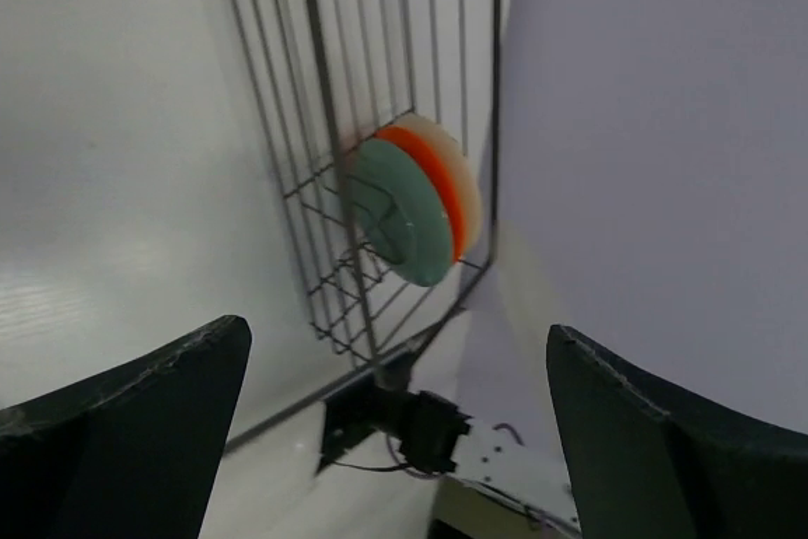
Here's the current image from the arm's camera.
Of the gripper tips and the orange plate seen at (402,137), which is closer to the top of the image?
The orange plate seen at (402,137) is closer to the top edge than the gripper tips.
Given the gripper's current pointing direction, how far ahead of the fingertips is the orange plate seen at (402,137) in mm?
That'd be 330mm.
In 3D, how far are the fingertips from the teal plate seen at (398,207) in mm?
About 350mm from the teal plate seen at (398,207).
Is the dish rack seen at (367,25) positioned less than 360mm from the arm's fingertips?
no
